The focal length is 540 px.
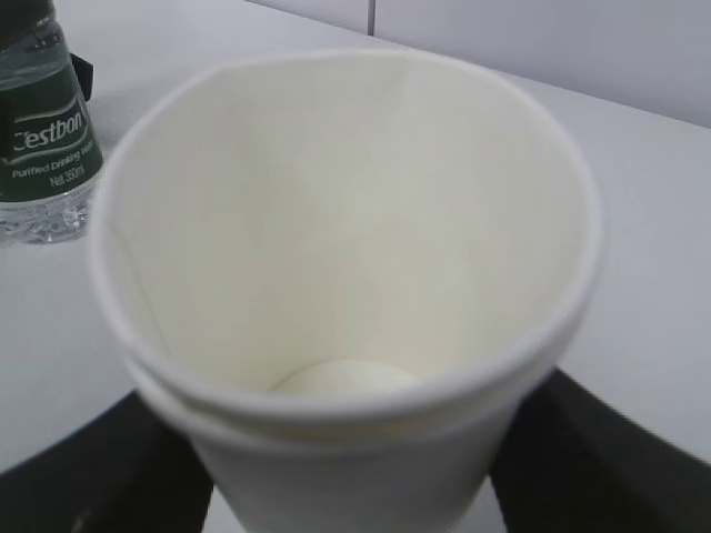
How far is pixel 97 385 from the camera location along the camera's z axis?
0.705 feet

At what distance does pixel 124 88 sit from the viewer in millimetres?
430

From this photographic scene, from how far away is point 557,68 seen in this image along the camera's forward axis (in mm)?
455

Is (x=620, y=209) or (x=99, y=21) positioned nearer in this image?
(x=620, y=209)

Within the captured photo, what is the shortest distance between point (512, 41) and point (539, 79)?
0.039 metres

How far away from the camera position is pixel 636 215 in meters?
0.309

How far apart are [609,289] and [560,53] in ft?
0.850

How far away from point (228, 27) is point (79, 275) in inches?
14.21

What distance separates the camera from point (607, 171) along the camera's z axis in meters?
0.346

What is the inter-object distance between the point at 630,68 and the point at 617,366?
283 mm

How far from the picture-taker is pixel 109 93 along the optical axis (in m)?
0.418

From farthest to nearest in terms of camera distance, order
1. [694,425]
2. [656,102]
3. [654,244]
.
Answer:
[656,102] > [654,244] > [694,425]

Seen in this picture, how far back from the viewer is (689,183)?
33.7 cm

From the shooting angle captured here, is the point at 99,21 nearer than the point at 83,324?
No

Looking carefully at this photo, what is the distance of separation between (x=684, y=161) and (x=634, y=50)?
4.10 inches

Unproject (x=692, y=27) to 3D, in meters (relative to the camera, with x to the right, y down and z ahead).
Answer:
(0.229, -0.150, 0.375)

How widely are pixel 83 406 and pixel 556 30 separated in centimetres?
41.8

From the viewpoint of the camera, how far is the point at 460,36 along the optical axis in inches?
19.45

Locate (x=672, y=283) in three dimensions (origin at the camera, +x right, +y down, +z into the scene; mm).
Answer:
(152, 18, 266)

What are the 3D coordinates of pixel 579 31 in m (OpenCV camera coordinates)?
(0.171, -0.166, 0.425)

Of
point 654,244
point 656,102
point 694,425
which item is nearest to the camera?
point 694,425

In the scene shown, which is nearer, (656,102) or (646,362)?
(646,362)

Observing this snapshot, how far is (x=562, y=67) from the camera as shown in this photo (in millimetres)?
452
